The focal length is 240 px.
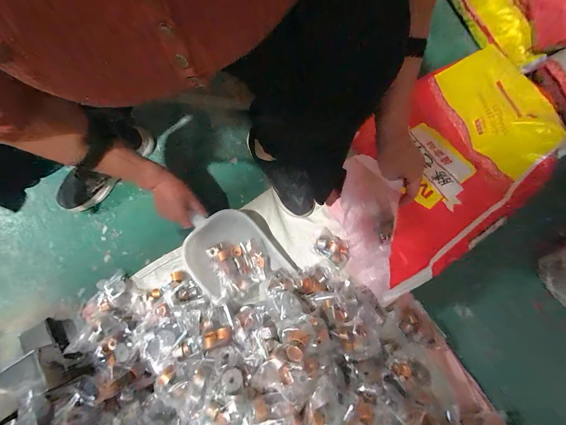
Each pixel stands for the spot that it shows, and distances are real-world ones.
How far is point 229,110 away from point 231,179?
0.20 meters

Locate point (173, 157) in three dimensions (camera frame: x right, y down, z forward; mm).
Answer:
(-312, -155, 685)

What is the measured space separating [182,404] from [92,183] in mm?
531

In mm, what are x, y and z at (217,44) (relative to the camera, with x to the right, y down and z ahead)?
(-118, -303, 434)

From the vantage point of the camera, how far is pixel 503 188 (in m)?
0.65

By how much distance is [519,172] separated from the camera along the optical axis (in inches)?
26.19

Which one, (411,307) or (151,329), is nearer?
(151,329)

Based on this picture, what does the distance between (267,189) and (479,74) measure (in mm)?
749

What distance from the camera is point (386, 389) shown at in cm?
46.8

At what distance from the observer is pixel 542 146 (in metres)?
0.66

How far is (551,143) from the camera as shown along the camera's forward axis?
65.6 cm

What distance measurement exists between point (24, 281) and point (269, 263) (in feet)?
1.97

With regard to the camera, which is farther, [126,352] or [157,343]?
[126,352]

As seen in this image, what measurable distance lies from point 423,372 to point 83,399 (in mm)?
655

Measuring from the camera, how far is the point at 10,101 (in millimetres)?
276

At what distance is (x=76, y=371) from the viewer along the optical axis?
1.638ft

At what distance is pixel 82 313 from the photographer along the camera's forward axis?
570 millimetres

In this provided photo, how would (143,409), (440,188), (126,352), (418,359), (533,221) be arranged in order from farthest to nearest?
(533,221) > (440,188) > (418,359) > (126,352) > (143,409)

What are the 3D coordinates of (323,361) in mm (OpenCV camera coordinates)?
(75, 276, 448)

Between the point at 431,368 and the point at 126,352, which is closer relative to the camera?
the point at 126,352

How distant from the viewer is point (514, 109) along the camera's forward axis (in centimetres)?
70.6

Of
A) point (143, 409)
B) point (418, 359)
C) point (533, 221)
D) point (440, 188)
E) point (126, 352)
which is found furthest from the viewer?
point (533, 221)

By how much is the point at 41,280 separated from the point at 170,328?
1.329 ft
